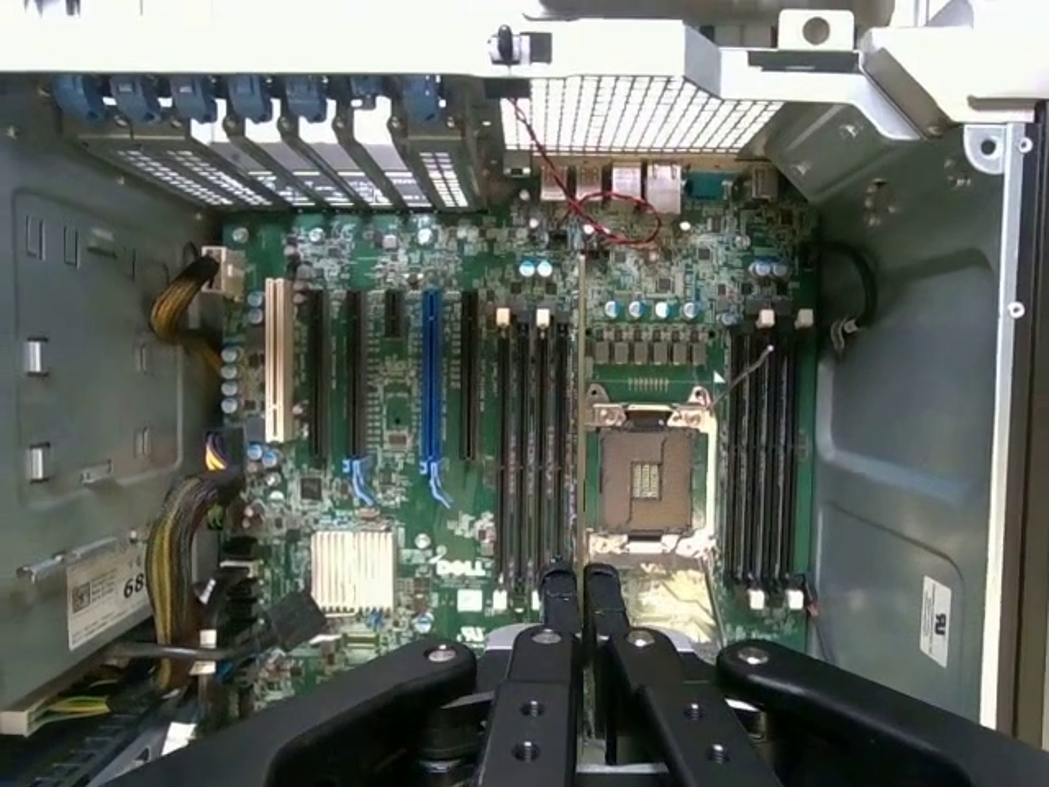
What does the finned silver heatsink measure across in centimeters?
4.3 cm.
